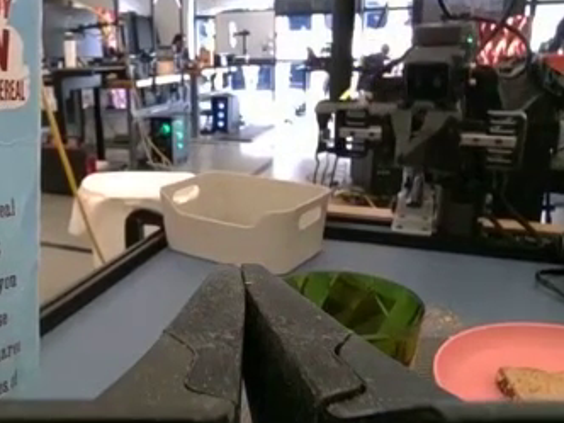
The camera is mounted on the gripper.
1. Which is nearer to us in this shot, the surface at x=62, y=259 or the surface at x=211, y=187?
The surface at x=211, y=187.
2. How far is the surface at x=78, y=262 from the surface at x=211, y=187? I need it in cm.
219.8 cm.
3. Let me know the depth of the surface at x=466, y=242. I need it in cm.
74.8 cm.
